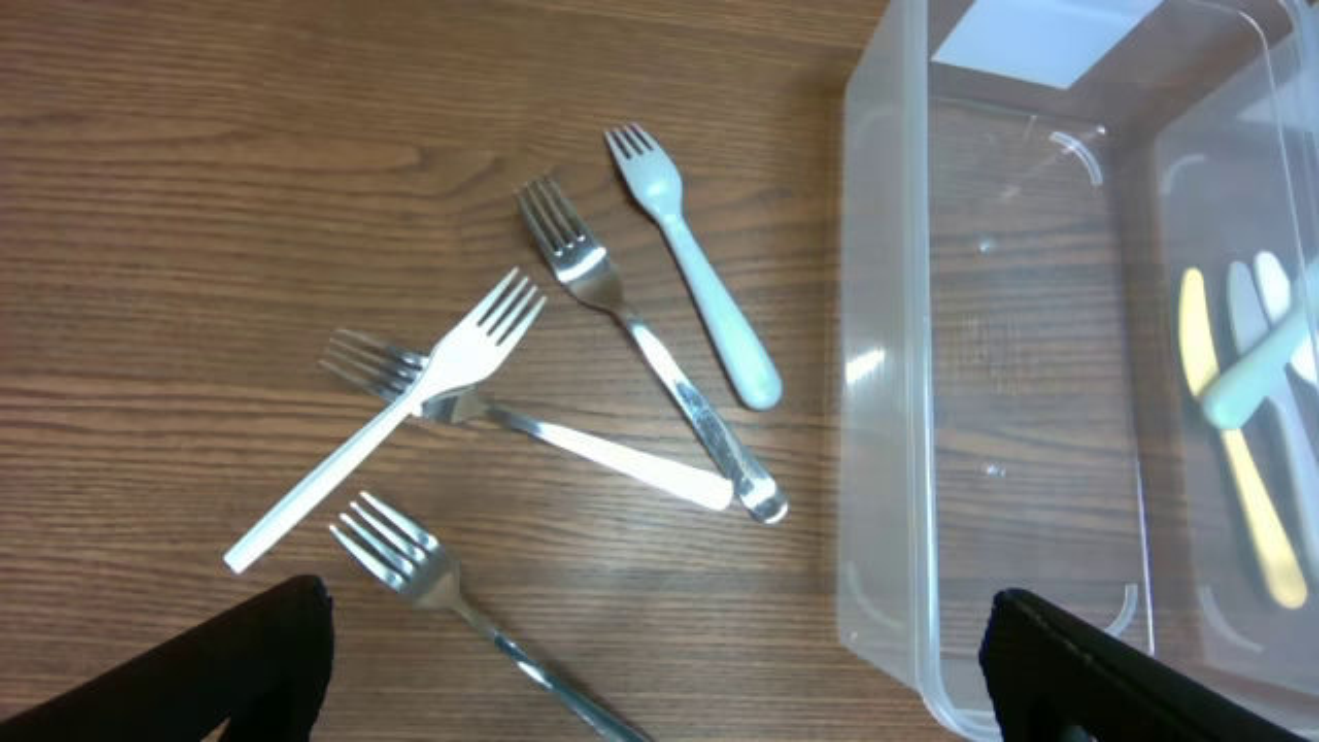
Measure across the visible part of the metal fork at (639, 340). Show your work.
Real size ~ 19.9 cm
Endpoints: (523, 188), (778, 520)
Size in the image = sqrt((778 - 523)**2 + (520 - 188)**2) = 419 px
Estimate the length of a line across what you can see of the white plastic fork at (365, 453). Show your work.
Real size ~ 16.1 cm
Endpoints: (259, 557), (534, 290)
Size in the image = sqrt((534 - 259)**2 + (557 - 290)**2) = 383 px
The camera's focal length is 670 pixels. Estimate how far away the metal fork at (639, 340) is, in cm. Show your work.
Depth = focal length * real size / size in the image = 670 * 19.9 / 419 = 31.8 cm
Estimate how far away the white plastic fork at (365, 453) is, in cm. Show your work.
Depth = focal length * real size / size in the image = 670 * 16.1 / 383 = 28.2 cm
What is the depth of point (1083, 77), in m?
0.35
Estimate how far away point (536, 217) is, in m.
0.32
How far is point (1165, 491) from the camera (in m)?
0.34
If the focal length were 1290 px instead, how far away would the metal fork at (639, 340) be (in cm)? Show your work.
Depth = focal length * real size / size in the image = 1290 * 19.9 / 419 = 61.3 cm
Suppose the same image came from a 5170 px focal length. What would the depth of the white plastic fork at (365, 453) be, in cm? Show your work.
Depth = focal length * real size / size in the image = 5170 * 16.1 / 383 = 217.3 cm
